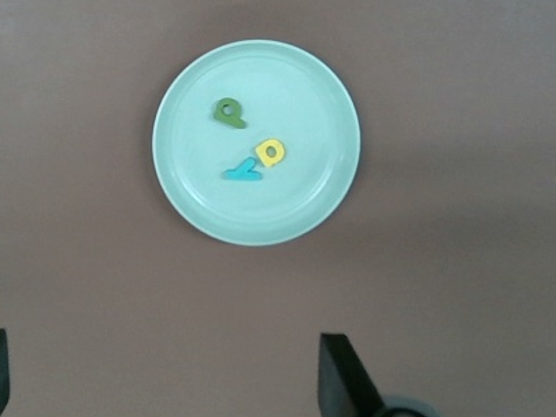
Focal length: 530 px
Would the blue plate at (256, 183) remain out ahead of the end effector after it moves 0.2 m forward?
Yes
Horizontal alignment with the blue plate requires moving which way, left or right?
Right
